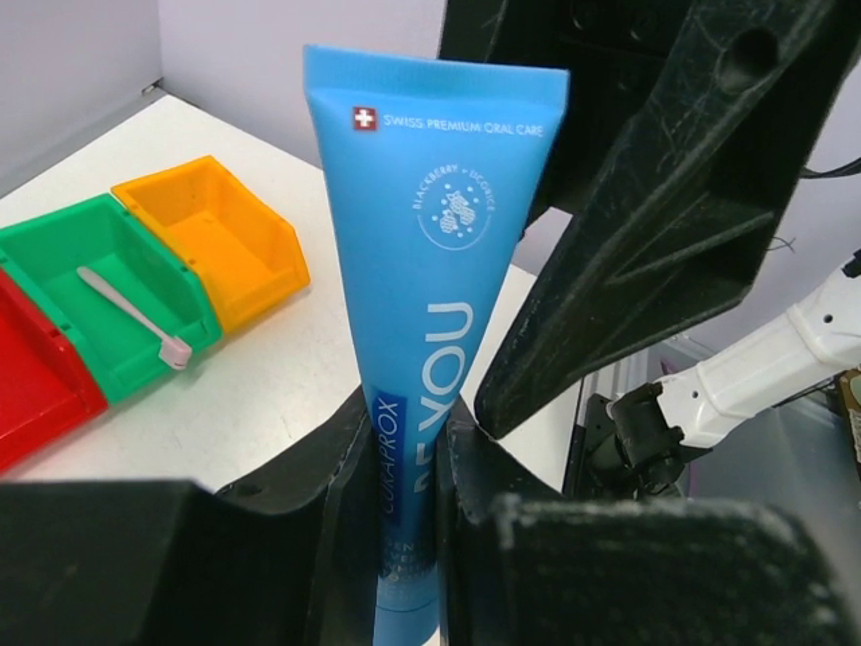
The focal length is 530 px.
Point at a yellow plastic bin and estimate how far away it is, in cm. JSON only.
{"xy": [244, 249], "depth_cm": 63.4}
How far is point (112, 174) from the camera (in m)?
0.645
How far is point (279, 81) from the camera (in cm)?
73.8
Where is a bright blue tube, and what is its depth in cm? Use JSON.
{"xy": [435, 147], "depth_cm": 7.9}
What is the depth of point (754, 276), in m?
0.127
